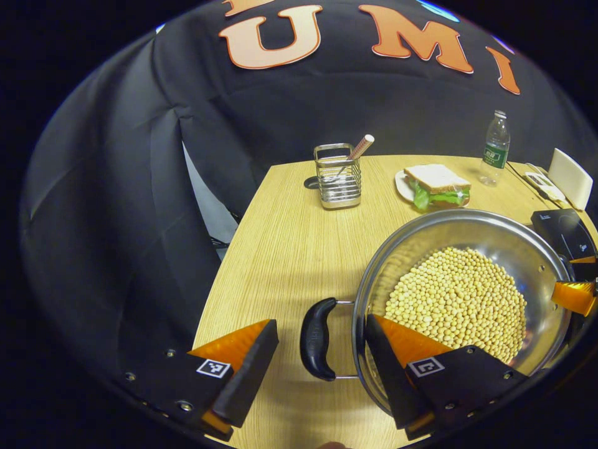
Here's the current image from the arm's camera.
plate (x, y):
(403, 186)
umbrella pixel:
no umbrella visible
